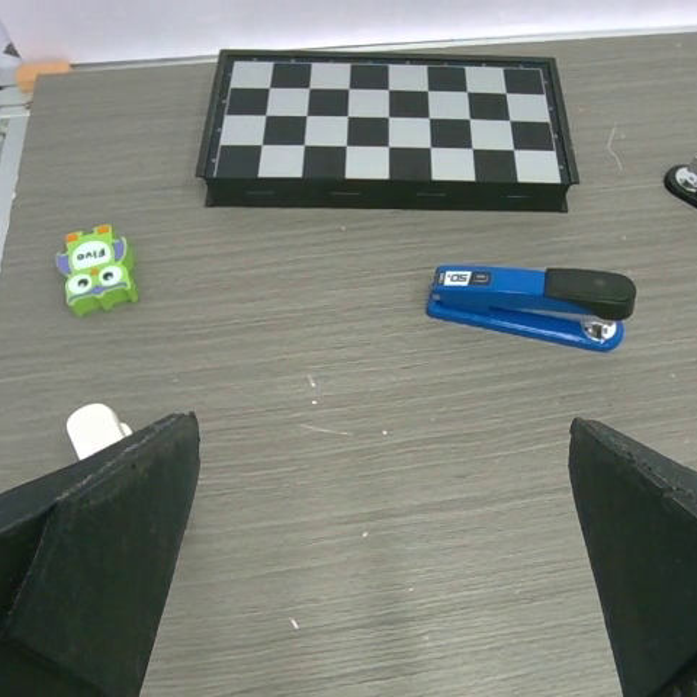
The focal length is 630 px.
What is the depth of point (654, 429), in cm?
45.4
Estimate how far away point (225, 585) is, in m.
0.396
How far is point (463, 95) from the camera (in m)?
0.560
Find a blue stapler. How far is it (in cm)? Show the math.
Pixel: (562, 305)
Opposite edges: (435, 278), (627, 316)
Size in pixels = √((627 − 435)² + (316 − 278)²) = 196 px
True size ≈ 14.1 cm
Depth = focal length × true size / size in pixels = 630 × 14.1 / 196 = 45.3 cm
